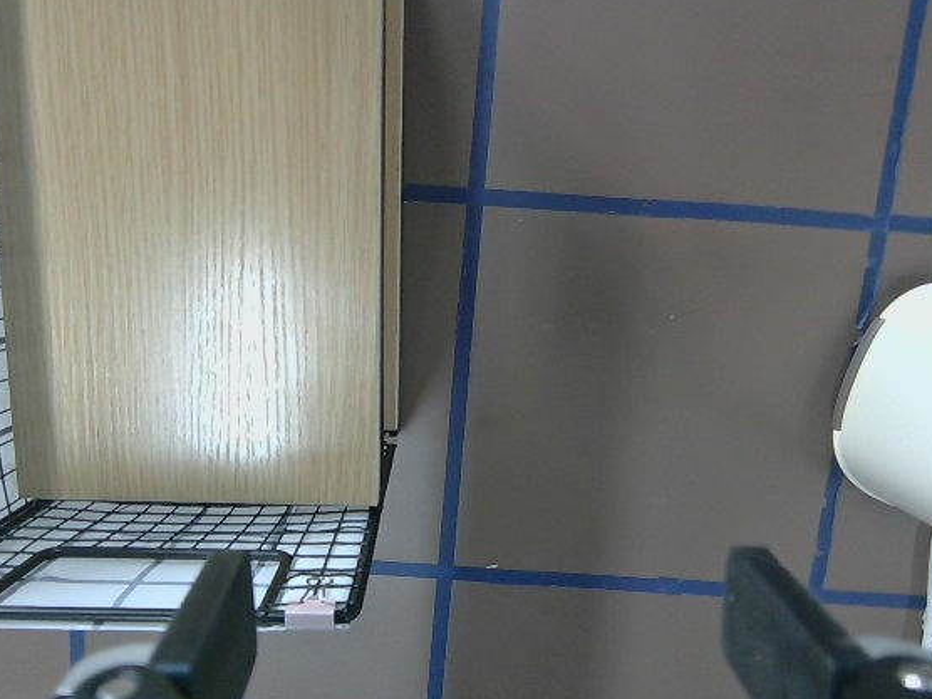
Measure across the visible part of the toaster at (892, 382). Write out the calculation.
Actual span ≈ 12.4 cm
Edges: (892, 300), (892, 507)
Apparent span = 507 − 300 = 207 px
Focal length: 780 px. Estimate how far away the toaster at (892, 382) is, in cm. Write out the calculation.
Depth = focal length × actual span / apparent span = 780 × 12.4 / 207 = 46.7 cm
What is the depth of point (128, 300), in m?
0.41
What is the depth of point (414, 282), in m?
0.47
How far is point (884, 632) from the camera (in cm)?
49.6
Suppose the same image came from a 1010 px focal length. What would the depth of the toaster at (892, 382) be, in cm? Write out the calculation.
Depth = focal length × actual span / apparent span = 1010 × 12.4 / 207 = 60.5 cm
